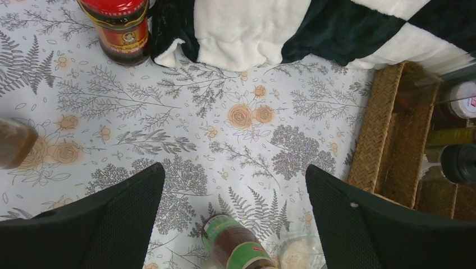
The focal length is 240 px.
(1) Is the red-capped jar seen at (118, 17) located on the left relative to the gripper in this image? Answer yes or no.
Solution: Yes
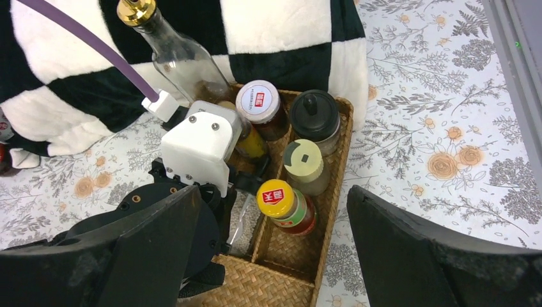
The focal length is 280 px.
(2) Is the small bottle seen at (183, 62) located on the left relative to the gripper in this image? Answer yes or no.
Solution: Yes
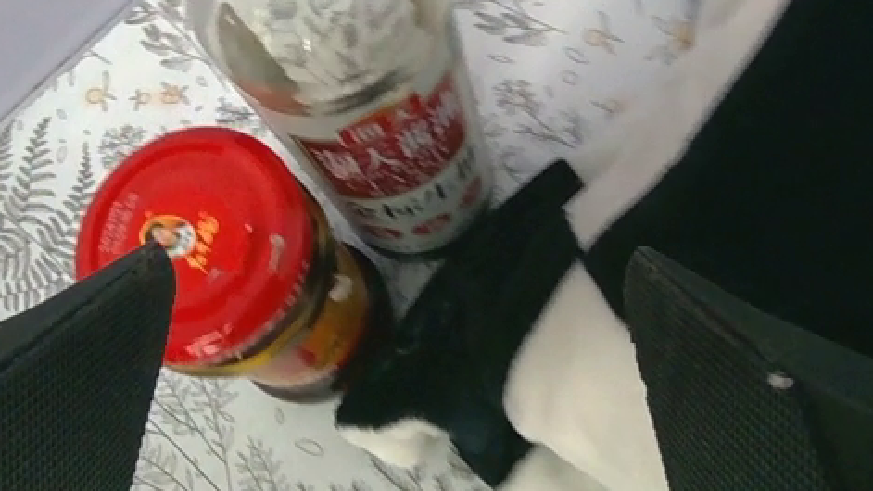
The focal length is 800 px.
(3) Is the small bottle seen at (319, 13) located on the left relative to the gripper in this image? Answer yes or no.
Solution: Yes
